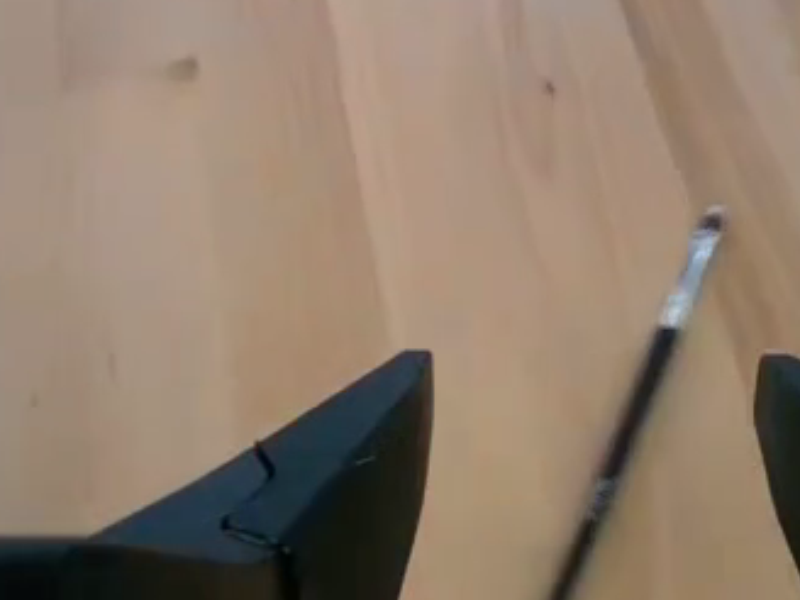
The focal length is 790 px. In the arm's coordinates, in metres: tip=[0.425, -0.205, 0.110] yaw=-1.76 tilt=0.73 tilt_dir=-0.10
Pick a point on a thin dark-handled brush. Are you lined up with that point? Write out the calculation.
Thin dark-handled brush: at (640, 389)
Spot straight below the gripper: (592, 471)
Offset right in the picture ≈ 0.013 m
Offset up in the picture ≈ 0.021 m
Picture right, in the arm's axes = (cos(yaw), sin(yaw)) = (cos(-1.76), sin(-1.76)) = (-0.188, -0.982)
Picture up, in the arm's axes = (-sin(yaw), cos(yaw)) = (0.982, -0.188)
Move = offset right · picture right + offset up · picture up = 0.013 · (-0.188, -0.982) + 0.021 · (0.982, -0.188) = (0.018, -0.017) m
New position = tip + move = (0.425, -0.205) + (0.018, -0.017) = (0.443, -0.222) m
Distance to move = √(0.018² + (-0.017)²) = 0.025 m
Lined up (within 0.02 m)? 0.025 ≥ 0.02, so no
